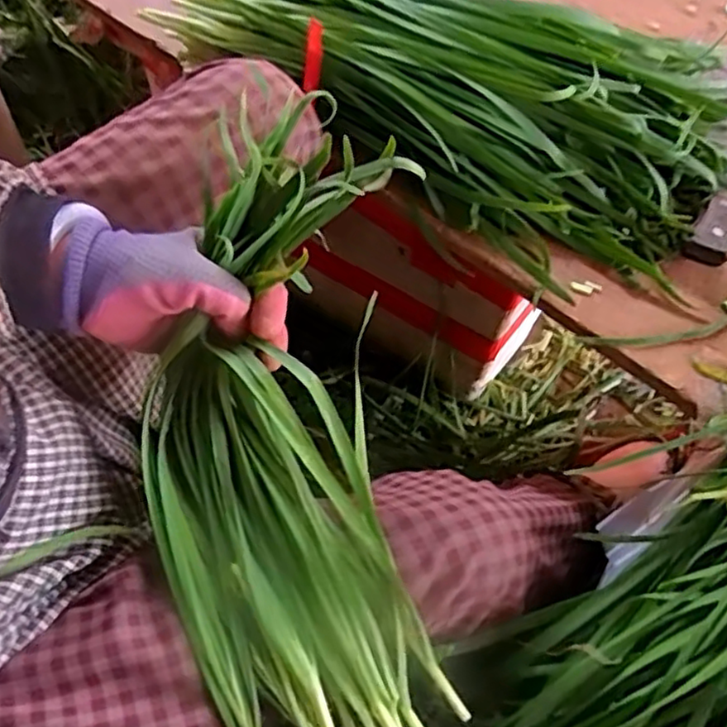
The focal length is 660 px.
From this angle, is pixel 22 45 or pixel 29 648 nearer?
pixel 29 648

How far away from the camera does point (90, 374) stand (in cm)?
43.7

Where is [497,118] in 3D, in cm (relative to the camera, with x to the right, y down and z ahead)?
(9.5, -17.6, 48.4)

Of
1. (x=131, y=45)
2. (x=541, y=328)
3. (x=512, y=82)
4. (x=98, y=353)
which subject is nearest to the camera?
(x=98, y=353)

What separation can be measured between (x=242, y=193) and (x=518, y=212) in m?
0.217

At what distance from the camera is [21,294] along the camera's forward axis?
35.0 cm

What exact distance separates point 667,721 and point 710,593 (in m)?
0.074

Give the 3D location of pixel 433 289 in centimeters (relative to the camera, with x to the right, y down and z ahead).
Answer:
(7.1, -7.7, 68.9)

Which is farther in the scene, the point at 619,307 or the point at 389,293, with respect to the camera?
the point at 389,293

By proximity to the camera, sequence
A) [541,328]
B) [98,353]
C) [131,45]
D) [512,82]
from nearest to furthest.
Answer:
1. [98,353]
2. [512,82]
3. [131,45]
4. [541,328]

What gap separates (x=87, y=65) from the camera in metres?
0.967

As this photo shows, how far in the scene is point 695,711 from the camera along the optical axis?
37.2cm

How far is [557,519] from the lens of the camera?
0.460 m

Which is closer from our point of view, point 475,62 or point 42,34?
point 475,62

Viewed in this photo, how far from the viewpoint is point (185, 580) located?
36.3cm

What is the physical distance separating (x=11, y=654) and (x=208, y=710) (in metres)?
0.108

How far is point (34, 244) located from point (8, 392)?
3.19 inches

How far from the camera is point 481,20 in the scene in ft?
1.659

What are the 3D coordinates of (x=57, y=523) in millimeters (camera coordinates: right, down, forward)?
(-171, 89, 359)

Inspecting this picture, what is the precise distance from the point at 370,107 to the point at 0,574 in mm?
392

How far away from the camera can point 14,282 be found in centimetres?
34.7

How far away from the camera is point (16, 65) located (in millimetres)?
949

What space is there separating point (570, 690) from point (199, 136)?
1.375ft
